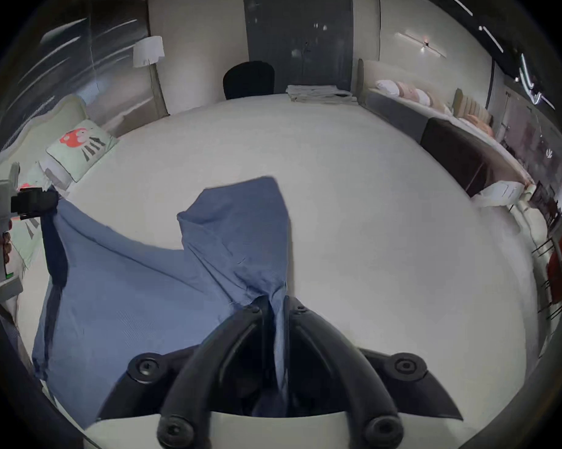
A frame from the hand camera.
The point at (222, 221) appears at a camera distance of 18.6cm.
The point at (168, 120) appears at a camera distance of 71.6cm.
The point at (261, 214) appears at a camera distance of 19.0cm.
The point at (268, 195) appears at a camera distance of 21.4cm.
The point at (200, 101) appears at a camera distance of 185.1cm.
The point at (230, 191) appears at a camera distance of 21.9cm.
